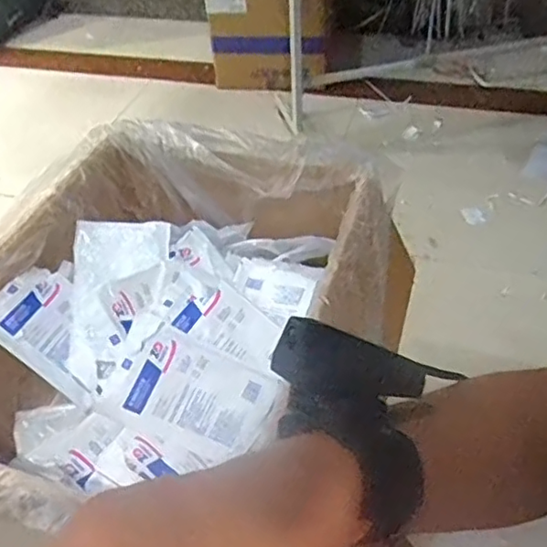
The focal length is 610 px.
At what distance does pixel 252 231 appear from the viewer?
38.54 inches

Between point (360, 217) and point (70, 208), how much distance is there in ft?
1.357

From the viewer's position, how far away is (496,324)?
147.5cm

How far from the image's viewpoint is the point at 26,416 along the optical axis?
2.596ft

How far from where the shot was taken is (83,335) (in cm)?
82.0

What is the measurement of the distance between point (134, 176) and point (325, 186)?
1.053ft

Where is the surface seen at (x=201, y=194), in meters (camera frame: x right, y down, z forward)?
(-0.115, -0.126, 0.981)

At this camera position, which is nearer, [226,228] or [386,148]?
[226,228]

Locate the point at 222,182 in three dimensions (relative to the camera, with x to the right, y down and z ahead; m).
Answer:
(-0.077, -0.139, 0.938)

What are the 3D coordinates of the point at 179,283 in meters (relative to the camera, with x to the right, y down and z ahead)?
(-0.126, 0.013, 0.820)

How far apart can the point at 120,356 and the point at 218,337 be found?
0.122 meters

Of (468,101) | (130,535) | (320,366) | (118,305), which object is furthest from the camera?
(468,101)

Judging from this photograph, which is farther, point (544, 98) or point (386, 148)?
point (544, 98)

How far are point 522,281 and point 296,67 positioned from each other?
0.945m

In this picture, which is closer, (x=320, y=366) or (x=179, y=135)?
(x=320, y=366)

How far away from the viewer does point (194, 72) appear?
2534 millimetres

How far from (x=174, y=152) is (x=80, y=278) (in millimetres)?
243

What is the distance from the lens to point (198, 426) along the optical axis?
2.439 feet

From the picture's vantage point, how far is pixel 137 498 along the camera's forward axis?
23.2cm

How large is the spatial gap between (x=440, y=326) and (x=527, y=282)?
9.23 inches

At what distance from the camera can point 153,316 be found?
74.5 centimetres

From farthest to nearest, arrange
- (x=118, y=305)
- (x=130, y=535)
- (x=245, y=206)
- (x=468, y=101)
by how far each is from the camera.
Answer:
(x=468, y=101)
(x=245, y=206)
(x=118, y=305)
(x=130, y=535)

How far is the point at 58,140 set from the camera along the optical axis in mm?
2283
